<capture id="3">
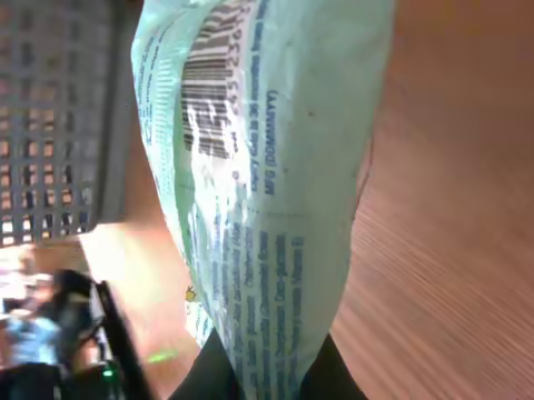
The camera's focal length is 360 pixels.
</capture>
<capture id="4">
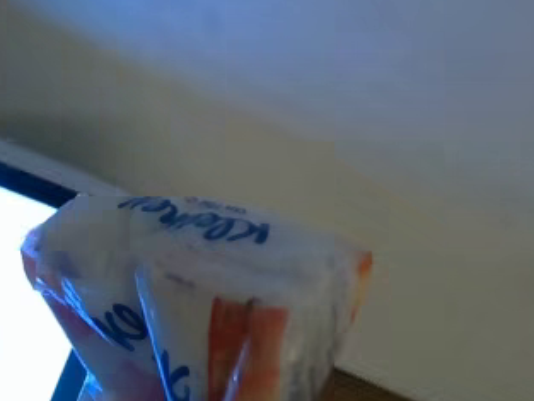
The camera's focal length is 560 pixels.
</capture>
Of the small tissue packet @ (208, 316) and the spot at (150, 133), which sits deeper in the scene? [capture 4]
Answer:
the spot at (150, 133)
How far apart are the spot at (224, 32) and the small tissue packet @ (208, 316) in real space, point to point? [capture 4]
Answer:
110 millimetres
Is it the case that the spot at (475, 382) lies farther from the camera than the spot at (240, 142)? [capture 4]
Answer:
yes
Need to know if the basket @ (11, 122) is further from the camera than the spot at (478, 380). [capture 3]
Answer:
yes
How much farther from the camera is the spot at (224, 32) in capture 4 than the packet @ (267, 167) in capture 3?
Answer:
100 millimetres
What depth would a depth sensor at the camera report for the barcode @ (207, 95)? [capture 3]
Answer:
71 millimetres
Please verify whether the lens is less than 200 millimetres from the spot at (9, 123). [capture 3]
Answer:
no
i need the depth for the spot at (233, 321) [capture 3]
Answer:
66 millimetres
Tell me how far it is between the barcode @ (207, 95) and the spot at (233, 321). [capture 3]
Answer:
44 millimetres
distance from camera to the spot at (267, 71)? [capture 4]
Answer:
168 millimetres
